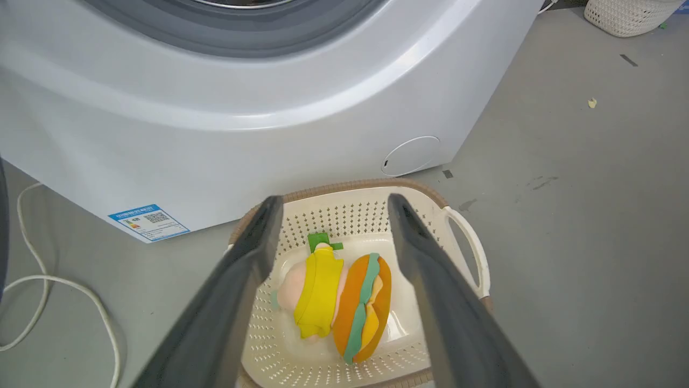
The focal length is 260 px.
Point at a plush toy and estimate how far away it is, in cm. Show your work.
Location: (336, 295)
Edge pixels: (290, 268), (386, 321)
Apparent span = √((386 − 290)² + (321 − 268)²) = 110 px
Real span ≈ 15.7 cm
Distance from the camera = focal length × real span ÷ apparent span = 260 × 15.7 ÷ 110 = 37.1 cm
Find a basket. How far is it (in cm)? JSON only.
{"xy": [341, 209], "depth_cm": 41.3}
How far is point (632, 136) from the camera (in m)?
0.625
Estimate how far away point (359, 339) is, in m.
0.335
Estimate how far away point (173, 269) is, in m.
0.465
